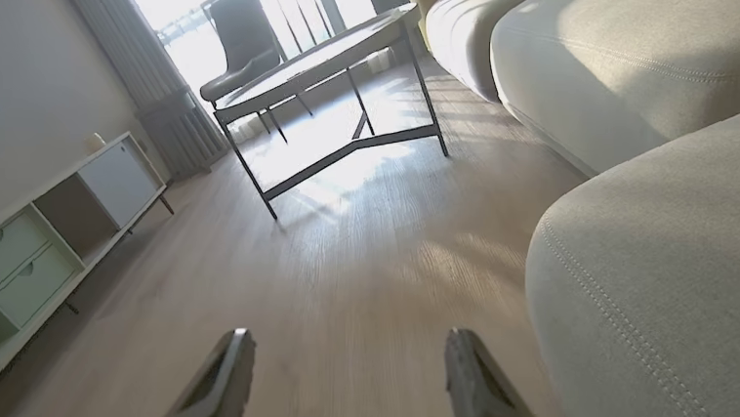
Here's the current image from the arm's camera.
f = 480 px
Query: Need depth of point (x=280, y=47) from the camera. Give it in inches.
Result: 129.9 in
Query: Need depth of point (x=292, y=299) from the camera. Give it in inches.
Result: 50.3 in
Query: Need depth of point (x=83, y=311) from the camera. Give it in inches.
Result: 78.8 in
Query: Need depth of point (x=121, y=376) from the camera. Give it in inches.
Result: 52.4 in
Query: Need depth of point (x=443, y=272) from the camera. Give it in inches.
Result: 42.4 in
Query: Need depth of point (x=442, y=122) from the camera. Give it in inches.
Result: 76.8 in
